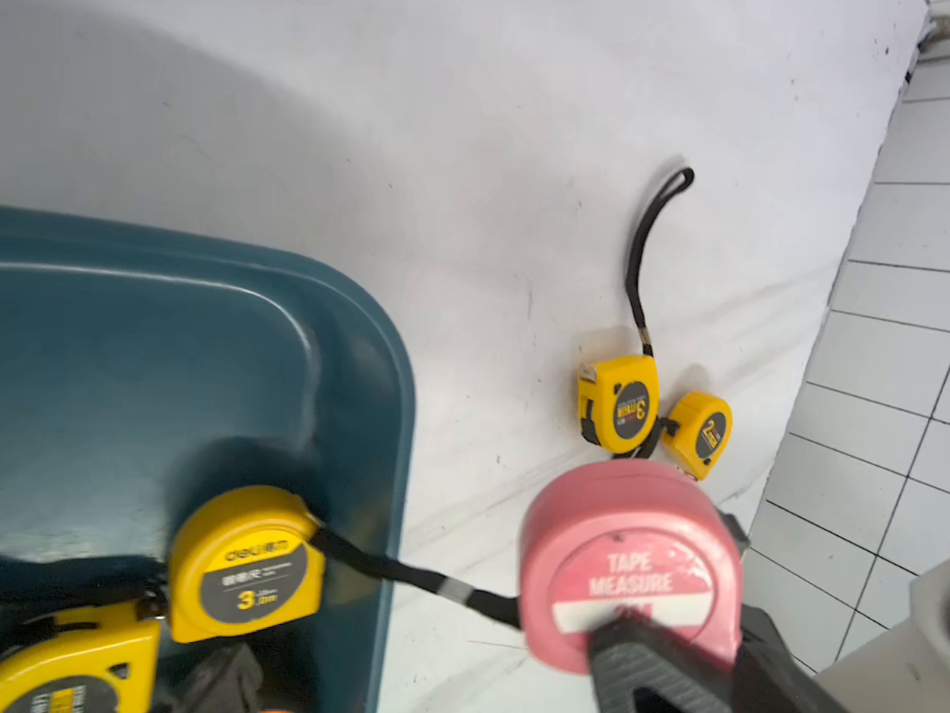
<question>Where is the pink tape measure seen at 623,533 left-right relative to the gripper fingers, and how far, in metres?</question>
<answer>right 0.037</answer>
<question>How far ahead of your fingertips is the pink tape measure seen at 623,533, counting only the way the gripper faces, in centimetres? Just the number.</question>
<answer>3.4</answer>
